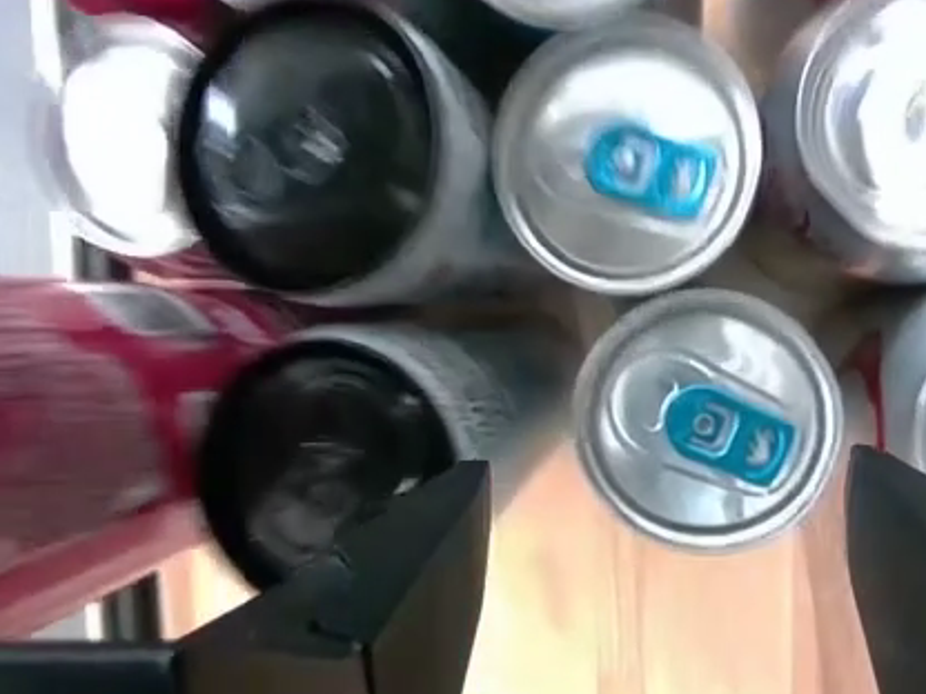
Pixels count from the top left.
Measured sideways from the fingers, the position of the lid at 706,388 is 15 mm right.
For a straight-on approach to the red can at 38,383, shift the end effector 87 mm left and 18 mm up.
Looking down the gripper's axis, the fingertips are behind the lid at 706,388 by 29 mm.
